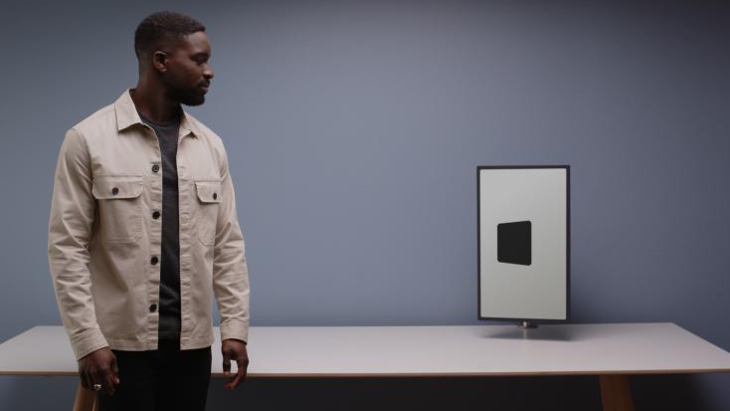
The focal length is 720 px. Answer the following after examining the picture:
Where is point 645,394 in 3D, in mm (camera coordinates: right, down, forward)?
(1021, 687, 2627)

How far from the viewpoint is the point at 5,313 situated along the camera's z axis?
257cm

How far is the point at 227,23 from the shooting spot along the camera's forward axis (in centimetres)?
255

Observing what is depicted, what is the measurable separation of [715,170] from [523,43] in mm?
829

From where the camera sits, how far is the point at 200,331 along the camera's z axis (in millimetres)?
1615

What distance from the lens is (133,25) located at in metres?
2.54

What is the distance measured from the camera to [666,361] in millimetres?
2025

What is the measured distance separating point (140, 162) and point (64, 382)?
4.63ft

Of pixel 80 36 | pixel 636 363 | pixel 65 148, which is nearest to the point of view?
pixel 65 148

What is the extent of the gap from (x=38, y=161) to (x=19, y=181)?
0.10 metres

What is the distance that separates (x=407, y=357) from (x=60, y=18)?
1.70 m

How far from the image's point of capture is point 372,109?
2.57m

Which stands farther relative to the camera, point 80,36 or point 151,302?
point 80,36

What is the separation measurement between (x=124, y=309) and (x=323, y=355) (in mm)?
725

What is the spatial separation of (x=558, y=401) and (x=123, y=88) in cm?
193

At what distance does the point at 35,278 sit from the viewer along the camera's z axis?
8.41ft

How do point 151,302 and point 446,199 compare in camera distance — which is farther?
point 446,199

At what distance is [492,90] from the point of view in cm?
258

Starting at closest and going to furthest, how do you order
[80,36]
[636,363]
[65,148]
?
[65,148] < [636,363] < [80,36]

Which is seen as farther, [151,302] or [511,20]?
[511,20]

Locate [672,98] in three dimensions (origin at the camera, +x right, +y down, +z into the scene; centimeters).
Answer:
(110, -38, 260)

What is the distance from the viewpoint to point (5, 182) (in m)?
2.55

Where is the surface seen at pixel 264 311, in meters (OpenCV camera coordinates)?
(-0.36, 0.38, 2.58)
